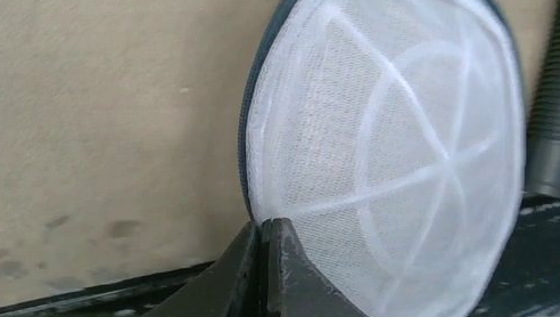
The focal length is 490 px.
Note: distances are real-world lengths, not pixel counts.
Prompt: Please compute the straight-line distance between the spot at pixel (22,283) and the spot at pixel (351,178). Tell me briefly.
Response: Best guess: 10.8 cm.

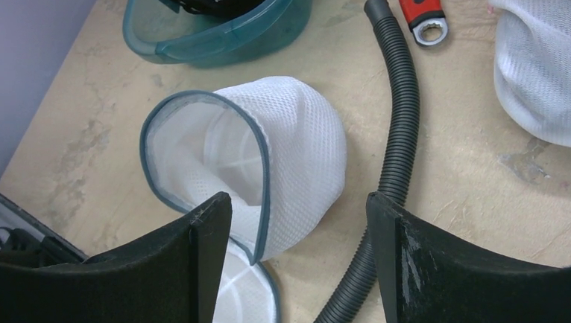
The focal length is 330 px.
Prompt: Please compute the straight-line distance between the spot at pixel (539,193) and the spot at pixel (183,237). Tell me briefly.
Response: Best guess: 26.0 cm.

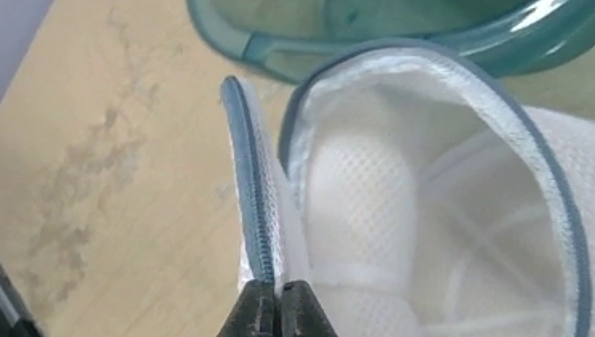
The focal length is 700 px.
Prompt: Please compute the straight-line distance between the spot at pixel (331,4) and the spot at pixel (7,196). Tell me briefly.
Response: Best guess: 36.0 cm.

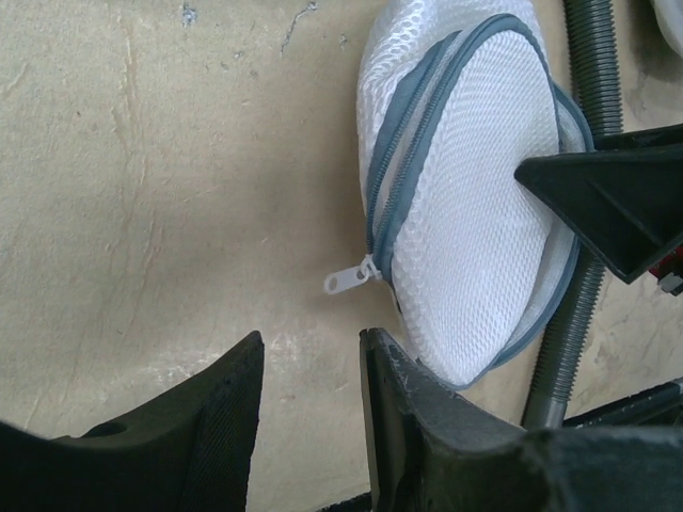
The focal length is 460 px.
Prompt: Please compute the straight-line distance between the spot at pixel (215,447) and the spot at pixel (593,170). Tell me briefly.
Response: Best guess: 20.3 cm.

